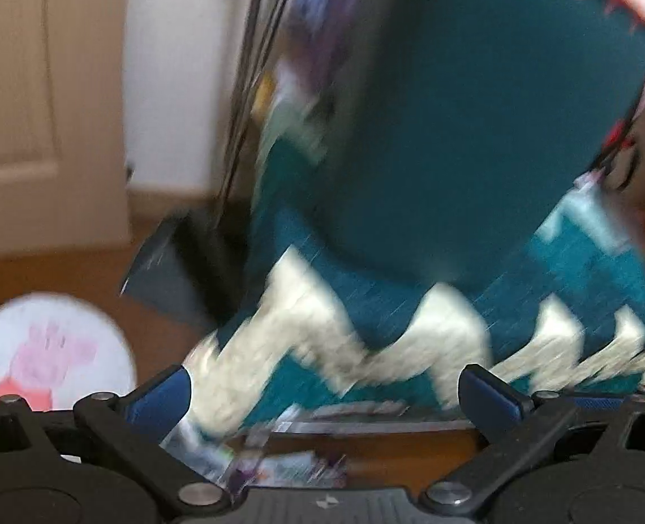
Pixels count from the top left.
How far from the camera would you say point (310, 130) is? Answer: 21.2 inches.
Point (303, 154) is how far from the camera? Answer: 19.5 inches.
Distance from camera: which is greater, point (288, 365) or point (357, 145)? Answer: Point (288, 365).
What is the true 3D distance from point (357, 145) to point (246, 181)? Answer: 20.3 inches.
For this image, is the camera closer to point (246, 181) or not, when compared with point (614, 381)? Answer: Nope.
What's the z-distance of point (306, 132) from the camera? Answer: 21.0 inches.
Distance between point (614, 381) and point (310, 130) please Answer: 23.9 inches.
